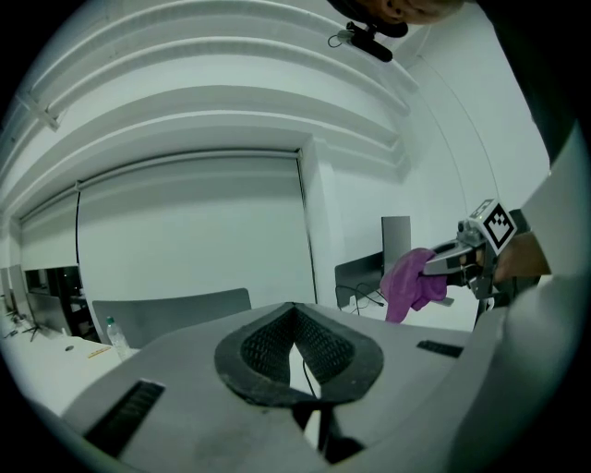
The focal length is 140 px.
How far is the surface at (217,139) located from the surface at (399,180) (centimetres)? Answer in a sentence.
A string stretched from the surface at (217,139) to the surface at (399,180) would measure 157.8 cm.
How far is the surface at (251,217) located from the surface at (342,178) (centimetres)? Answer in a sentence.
A string stretched from the surface at (251,217) to the surface at (342,178) would measure 62.8 cm.
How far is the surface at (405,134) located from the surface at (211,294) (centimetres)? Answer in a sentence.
A string stretched from the surface at (405,134) to the surface at (211,294) would measure 198.2 cm.
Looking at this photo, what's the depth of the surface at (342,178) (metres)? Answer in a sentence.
Looking through the camera, the surface at (342,178) is about 0.851 m away.
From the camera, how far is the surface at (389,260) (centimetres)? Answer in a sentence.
The camera is separated from the surface at (389,260) by 59.3 cm.
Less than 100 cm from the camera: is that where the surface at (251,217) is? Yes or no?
Yes
